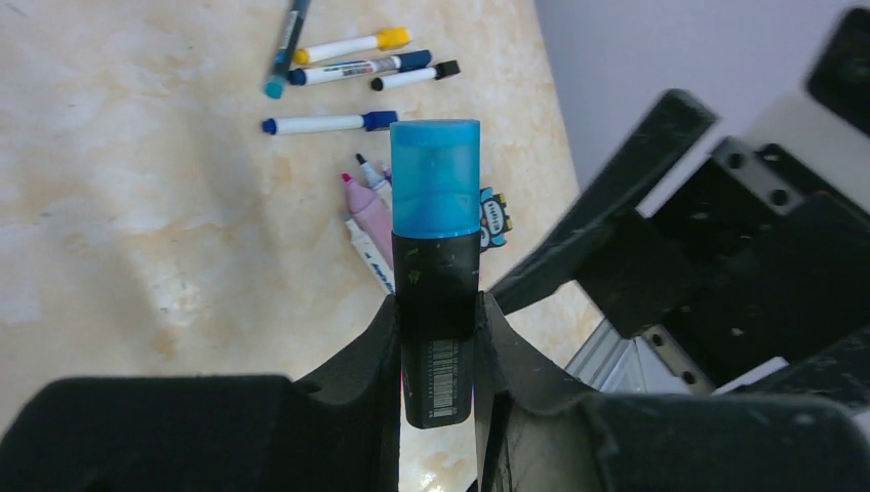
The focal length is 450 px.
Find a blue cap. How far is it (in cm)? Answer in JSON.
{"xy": [436, 144], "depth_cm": 12.0}
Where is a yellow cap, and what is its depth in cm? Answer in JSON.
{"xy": [394, 38], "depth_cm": 33.6}
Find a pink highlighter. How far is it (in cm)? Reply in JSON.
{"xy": [369, 212], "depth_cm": 29.7}
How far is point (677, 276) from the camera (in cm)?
18.5
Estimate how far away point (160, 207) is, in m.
0.213
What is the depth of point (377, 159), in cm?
32.5
